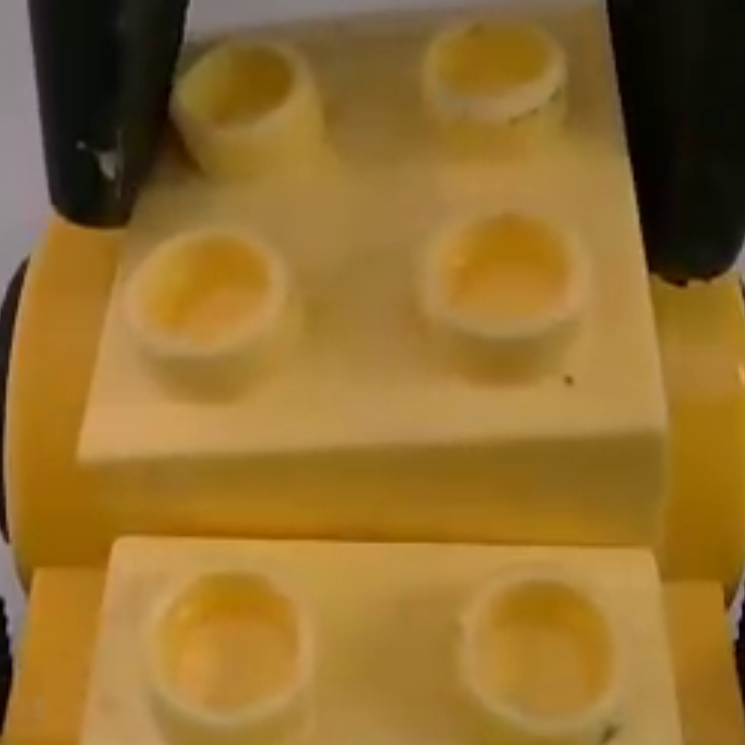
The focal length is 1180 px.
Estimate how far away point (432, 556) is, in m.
0.069
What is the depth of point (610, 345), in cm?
6.8
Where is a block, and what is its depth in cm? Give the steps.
Position in the image: (342, 734)
Endpoints: (82, 732), (680, 732)
Size in the image = 680 - 82 = 598 px
Actual size ≈ 3.2 cm
Distance = focal length × actual size / size in the image = 1180 × 3.2 / 598 = 6.3 cm
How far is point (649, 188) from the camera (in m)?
0.080
